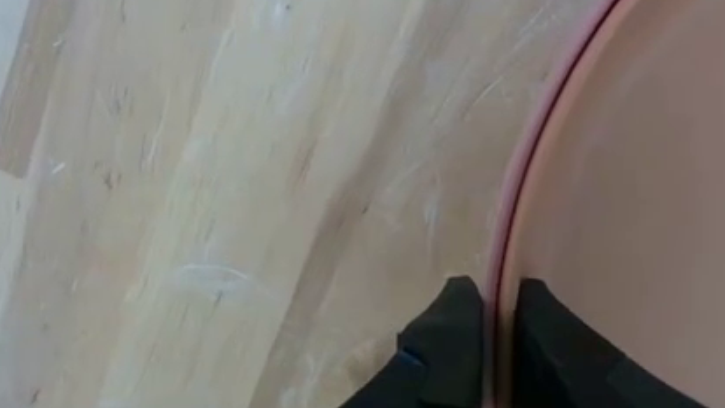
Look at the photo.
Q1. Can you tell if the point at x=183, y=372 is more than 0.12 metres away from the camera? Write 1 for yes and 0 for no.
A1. 1

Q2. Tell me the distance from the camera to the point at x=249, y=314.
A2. 0.157 metres

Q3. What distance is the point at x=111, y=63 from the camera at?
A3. 0.159 metres

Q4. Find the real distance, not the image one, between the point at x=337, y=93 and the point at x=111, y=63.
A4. 0.063 metres

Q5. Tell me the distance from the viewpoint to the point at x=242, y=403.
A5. 0.160 metres

